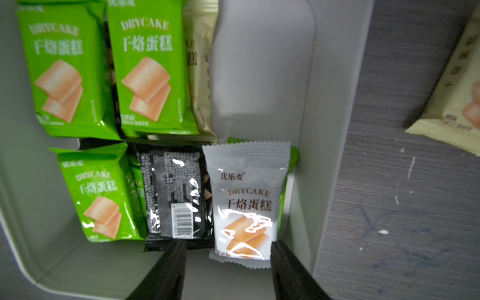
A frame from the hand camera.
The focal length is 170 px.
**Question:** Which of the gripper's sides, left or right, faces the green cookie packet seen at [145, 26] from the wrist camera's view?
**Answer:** left

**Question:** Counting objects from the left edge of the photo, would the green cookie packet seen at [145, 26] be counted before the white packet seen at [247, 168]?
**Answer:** yes

